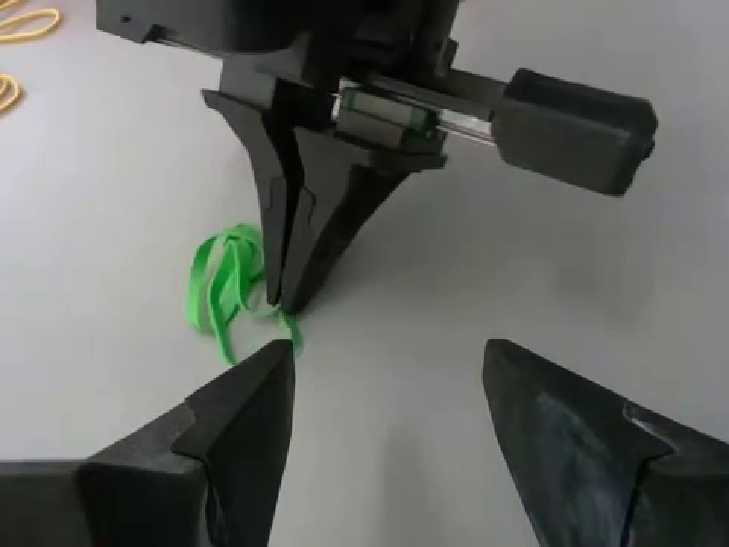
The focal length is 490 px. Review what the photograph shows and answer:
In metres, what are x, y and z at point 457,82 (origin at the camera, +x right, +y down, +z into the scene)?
(0.027, -0.055, 0.143)

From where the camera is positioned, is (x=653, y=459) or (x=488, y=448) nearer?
(x=653, y=459)

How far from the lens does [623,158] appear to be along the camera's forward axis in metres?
0.108

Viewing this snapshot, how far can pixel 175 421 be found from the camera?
0.067m

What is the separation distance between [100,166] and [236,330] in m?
0.132

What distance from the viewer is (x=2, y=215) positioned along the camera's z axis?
240 millimetres

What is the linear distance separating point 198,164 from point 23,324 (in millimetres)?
105

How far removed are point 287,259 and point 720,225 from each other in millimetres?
156

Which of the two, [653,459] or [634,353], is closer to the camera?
[653,459]

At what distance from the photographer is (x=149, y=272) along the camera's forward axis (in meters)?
0.207

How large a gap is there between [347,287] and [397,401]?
4.8 cm

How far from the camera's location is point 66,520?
0.035m

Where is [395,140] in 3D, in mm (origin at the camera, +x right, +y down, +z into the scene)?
(9, -39, 146)

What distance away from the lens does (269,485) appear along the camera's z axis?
0.085 meters

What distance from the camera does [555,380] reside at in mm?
84

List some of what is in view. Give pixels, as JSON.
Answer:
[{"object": "green bands", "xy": [225, 284]}]

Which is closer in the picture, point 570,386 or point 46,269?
point 570,386

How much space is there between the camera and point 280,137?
0.161 metres
